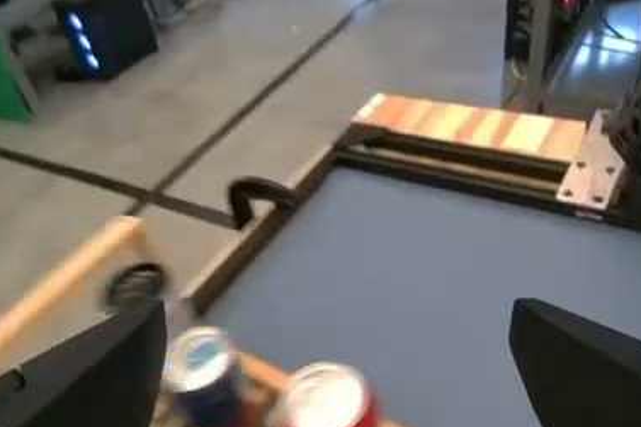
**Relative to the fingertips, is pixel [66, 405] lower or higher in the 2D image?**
lower

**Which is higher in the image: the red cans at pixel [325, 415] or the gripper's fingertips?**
the gripper's fingertips

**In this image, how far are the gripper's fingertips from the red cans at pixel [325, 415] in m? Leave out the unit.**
0.245

